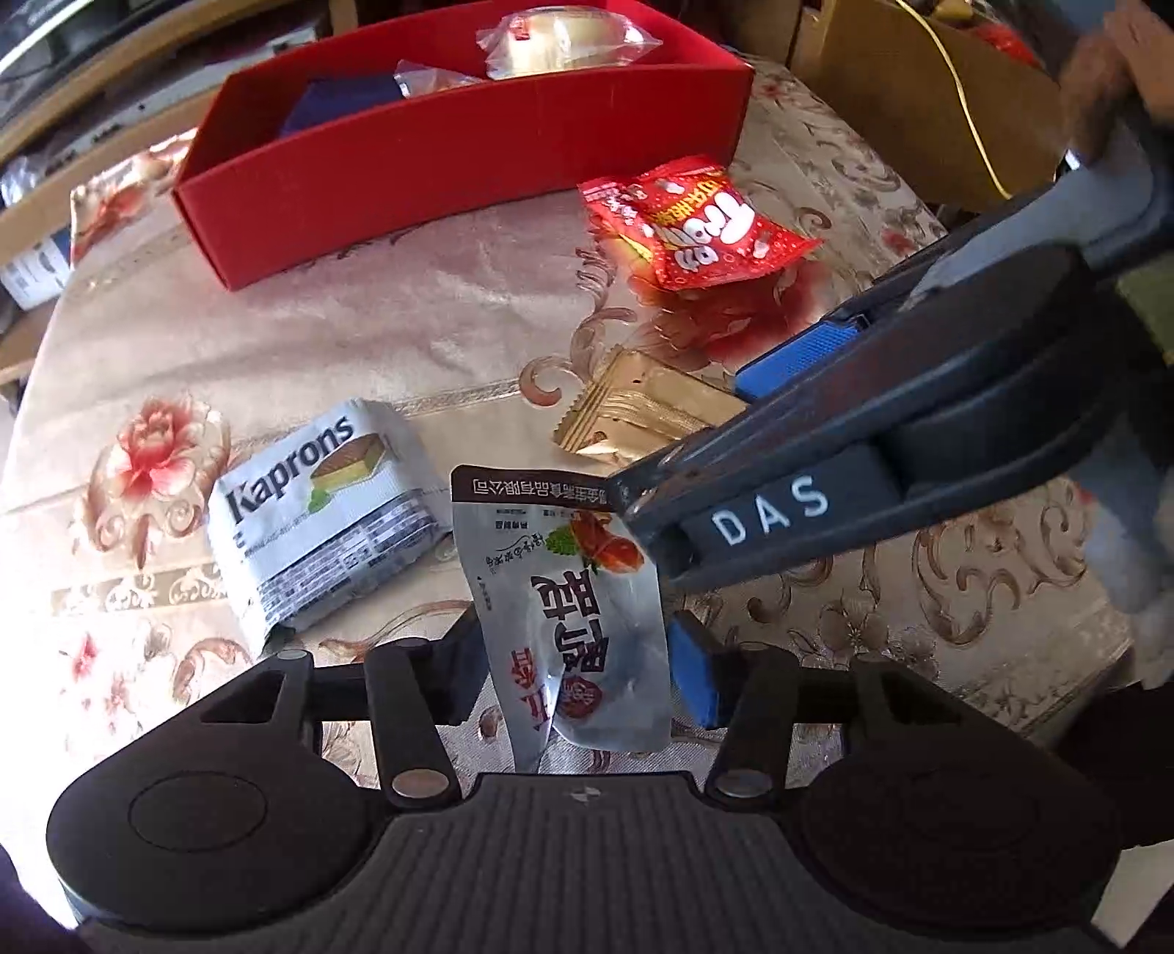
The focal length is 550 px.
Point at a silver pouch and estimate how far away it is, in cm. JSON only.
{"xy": [588, 623], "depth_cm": 14.1}
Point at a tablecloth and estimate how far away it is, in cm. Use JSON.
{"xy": [367, 330], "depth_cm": 20.7}
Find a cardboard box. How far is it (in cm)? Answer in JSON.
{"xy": [923, 103], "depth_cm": 36.7}
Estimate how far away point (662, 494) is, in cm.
8.9
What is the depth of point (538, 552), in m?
0.146
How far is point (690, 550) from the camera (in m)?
0.092
